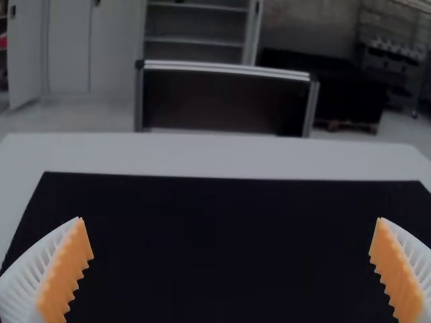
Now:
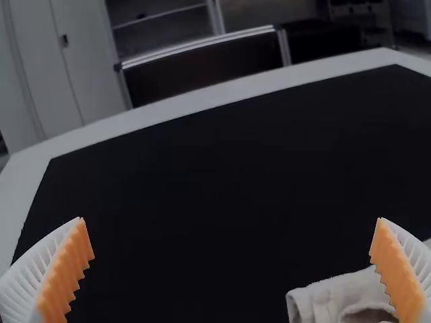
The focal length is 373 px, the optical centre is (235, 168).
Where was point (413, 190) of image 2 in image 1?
out of view
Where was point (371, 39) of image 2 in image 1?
[394, 98]
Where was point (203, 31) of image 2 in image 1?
[235, 37]
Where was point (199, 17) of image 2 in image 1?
[236, 22]
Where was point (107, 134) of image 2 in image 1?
[109, 161]
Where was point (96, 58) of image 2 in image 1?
[123, 30]
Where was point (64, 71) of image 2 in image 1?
[87, 31]
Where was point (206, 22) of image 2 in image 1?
[241, 29]
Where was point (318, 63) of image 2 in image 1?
[343, 146]
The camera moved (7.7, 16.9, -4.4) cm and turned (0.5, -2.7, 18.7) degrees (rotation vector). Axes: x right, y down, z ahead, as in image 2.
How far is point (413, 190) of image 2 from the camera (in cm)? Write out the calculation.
Match in image 1: out of view, so can't triangulate
Estimated depth: about 43.6 cm
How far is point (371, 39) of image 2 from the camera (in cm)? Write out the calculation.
Match in image 1: (394, 98)
Lens distortion: too large to triangulate
Estimated depth: about 413.4 cm
